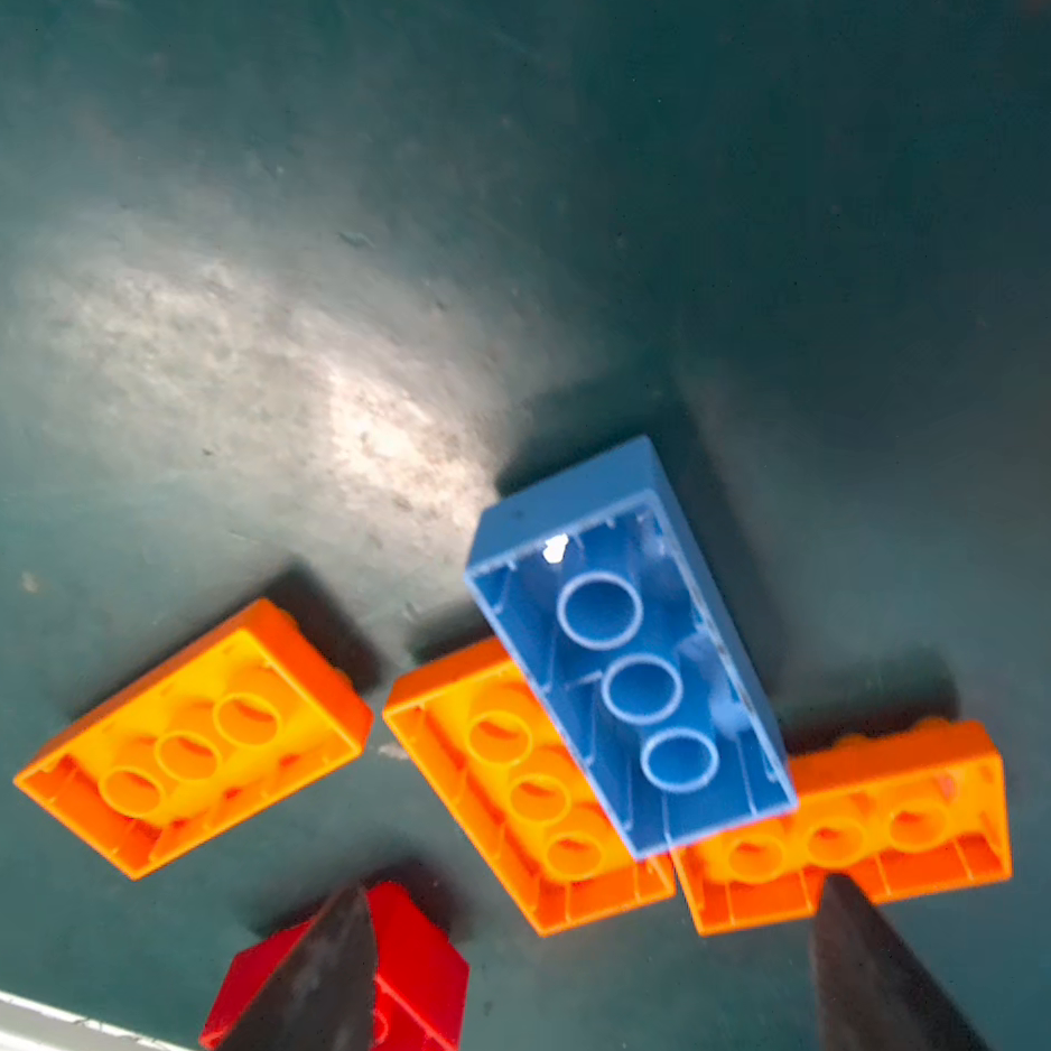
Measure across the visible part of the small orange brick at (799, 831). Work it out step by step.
True span ≈ 6.6 cm
Opposite edges: (672, 855), (1004, 793)
Apparent span = sqrt((1004 - 672)^2 + (855 - 793)^2) = 338 px
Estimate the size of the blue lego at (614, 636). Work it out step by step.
True span ≈ 6.6 cm
Opposite edges: (544, 481), (705, 837)
Apparent span = sqrt((705 - 544)^2 + (837 - 481)^2) = 391 px
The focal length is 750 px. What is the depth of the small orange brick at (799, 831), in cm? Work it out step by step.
Distance = focal length * true span / apparent span = 750 * 6.6 / 338 = 14.6 cm
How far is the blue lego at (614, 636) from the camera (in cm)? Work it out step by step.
Distance = focal length * true span / apparent span = 750 * 6.6 / 391 = 12.7 cm
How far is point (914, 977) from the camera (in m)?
0.074
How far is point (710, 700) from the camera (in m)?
0.132
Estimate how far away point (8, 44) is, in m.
0.107
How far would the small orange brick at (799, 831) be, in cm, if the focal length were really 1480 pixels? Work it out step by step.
Distance = focal length * true span / apparent span = 1480 * 6.6 / 338 = 28.9 cm
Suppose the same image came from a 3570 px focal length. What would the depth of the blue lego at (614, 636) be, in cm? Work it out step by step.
Distance = focal length * true span / apparent span = 3570 * 6.6 / 391 = 60.3 cm
